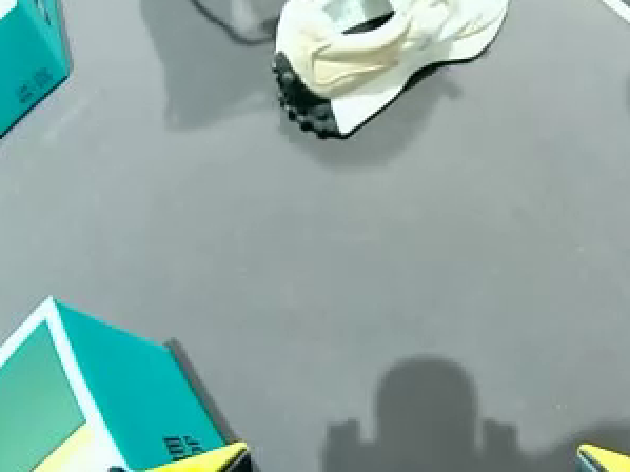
- depth of the point at 479,60
Roughly is fine.
- About 40 cm.
- Tell me the distance from the viewpoint to the point at 336,357. Roughly is fine.
- Close to 31 cm.
- What's the range from the camera to the point at 443,359? Roughly is fine.
- I'd say 29 cm.
- How far away from the viewer does the point at 211,66 sit? Roughly is fine.
- 45 cm from the camera.
- Distance, the point at 378,207 to the point at 479,60? Roughly is fine.
- Best guess: 20 cm.
- Is the point at 378,207 less than 24 cm out from the lens? Yes or no?
- No
- The point at 211,66 is how far from the point at 443,359? Roughly is fine.
- Straight line: 37 cm.
- Is distance camera to the point at 376,329 smaller than 14 cm? Yes or no?
- No
